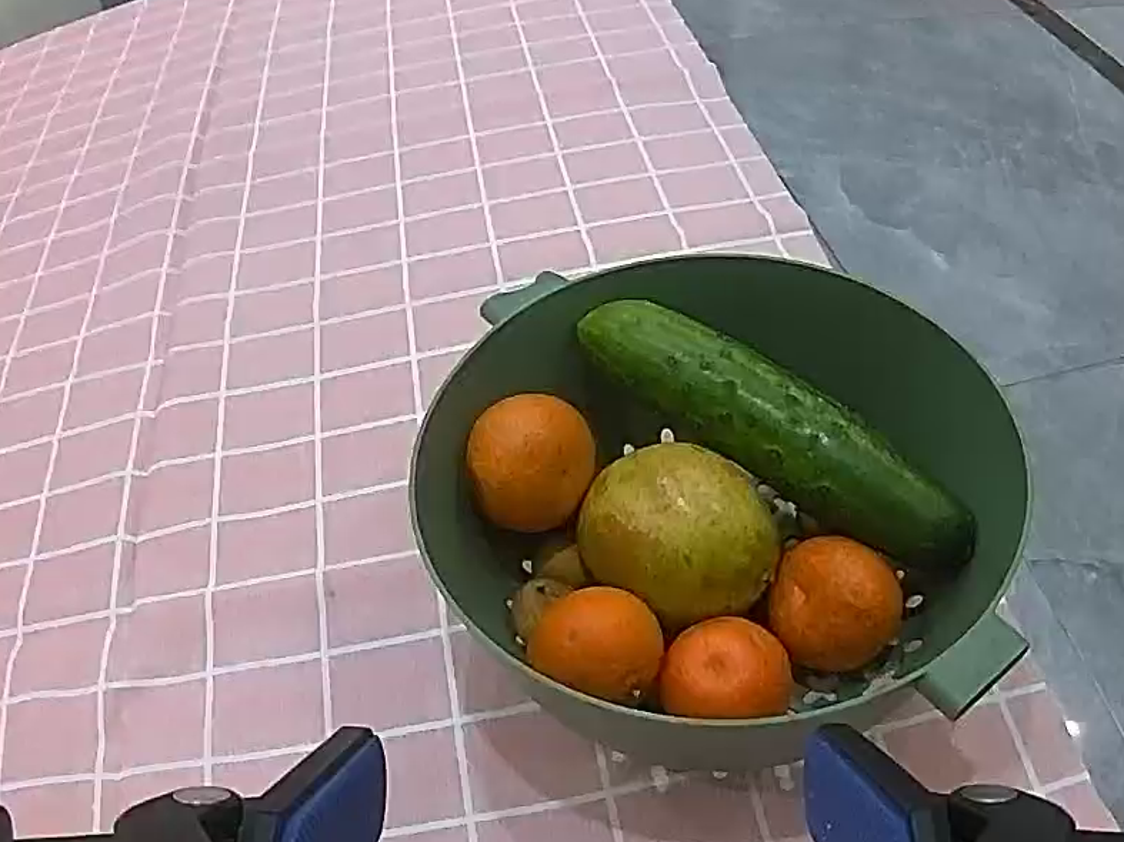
Input: After exchanging the two side halves of this picture, would the left half contain the part of the pink cloth @ x=247, y=286?
Output: no
Input: Would lifting the green bowl @ x=997, y=428 straight up in the picture leave it on the right side of the image?
Output: yes
